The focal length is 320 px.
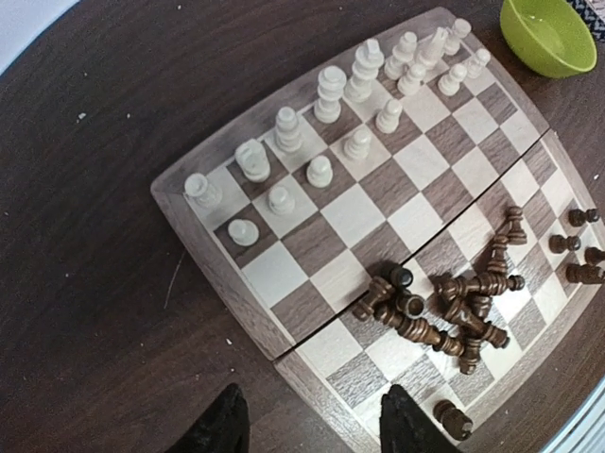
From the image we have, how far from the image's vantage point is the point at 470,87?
0.209 metres

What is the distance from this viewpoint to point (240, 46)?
0.233 m

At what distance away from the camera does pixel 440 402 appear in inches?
7.43

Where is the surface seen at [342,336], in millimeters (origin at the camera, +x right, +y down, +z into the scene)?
(19, 63, 191)

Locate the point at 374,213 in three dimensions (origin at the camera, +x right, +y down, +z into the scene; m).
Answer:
(0.040, -0.014, 0.198)

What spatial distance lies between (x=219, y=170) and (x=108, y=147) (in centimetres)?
11.7

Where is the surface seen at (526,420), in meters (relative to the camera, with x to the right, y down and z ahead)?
(0.198, 0.171, 0.214)

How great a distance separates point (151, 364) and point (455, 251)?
23.6 centimetres

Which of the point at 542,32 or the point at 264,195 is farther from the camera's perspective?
the point at 542,32

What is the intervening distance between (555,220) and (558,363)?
13.7 centimetres

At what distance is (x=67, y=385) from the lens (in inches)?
8.06

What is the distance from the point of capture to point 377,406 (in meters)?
0.188

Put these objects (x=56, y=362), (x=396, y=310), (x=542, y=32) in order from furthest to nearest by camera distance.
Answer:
(x=542, y=32) > (x=56, y=362) > (x=396, y=310)

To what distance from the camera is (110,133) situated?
0.733 feet

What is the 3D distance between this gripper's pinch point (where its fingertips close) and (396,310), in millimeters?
103

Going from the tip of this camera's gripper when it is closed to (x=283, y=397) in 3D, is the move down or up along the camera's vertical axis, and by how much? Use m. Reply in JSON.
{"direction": "down", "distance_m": 0.066}

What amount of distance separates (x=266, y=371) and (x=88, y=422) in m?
0.181

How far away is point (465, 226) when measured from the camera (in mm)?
199

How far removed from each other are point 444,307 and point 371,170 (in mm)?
102

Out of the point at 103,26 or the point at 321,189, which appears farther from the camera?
the point at 103,26

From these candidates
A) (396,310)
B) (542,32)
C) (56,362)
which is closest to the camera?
(396,310)

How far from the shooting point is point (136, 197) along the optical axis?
220 millimetres

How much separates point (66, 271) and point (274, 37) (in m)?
0.266

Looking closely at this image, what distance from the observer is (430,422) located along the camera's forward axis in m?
0.068

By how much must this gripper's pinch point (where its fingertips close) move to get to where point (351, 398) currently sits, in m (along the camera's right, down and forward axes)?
(0.025, 0.054, 0.095)

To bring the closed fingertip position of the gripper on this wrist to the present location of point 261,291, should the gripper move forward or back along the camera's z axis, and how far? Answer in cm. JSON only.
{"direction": "forward", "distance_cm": 9.9}

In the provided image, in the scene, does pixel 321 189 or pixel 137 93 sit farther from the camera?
pixel 137 93
